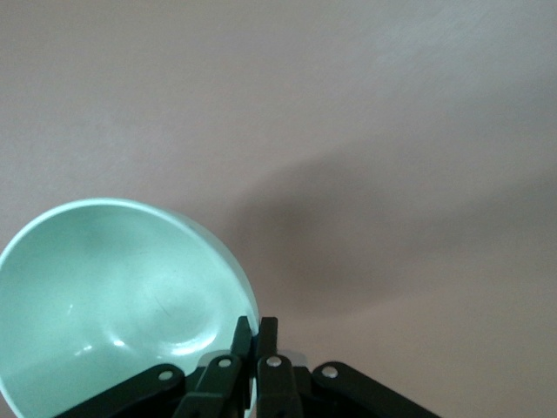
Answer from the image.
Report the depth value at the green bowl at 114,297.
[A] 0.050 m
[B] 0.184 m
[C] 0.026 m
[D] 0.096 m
[B] 0.184 m
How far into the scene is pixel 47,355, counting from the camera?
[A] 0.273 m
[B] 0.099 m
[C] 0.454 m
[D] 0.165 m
[D] 0.165 m
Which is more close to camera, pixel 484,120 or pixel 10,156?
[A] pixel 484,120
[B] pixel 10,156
[A] pixel 484,120
